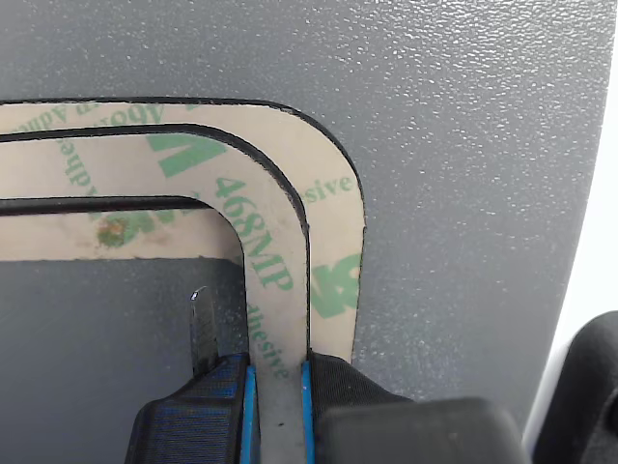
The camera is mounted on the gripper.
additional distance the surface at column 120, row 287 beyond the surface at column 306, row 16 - 2.5 cm.
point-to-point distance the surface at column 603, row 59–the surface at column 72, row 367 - 14.4 cm.
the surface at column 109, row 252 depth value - 13.5 cm.
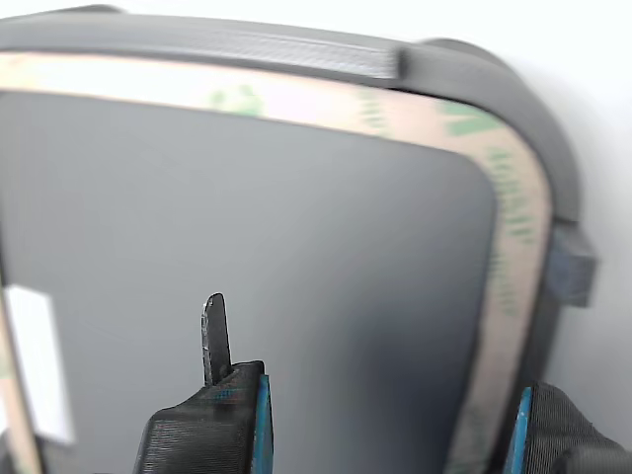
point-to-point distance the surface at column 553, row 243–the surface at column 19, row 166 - 13.8 cm.
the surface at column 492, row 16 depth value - 17.8 cm.
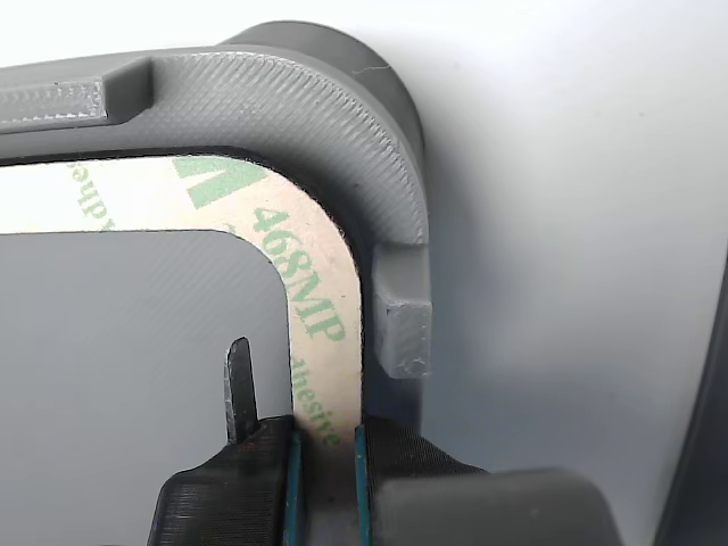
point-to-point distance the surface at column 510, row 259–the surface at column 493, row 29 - 5.5 cm.
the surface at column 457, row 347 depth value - 19.2 cm.
